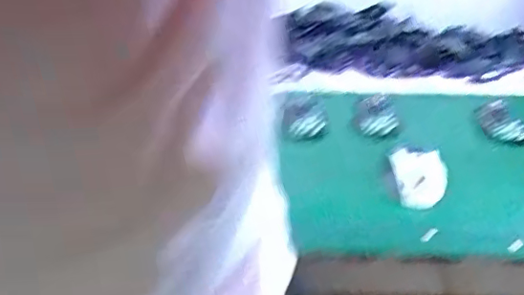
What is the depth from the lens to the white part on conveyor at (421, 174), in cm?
65.1
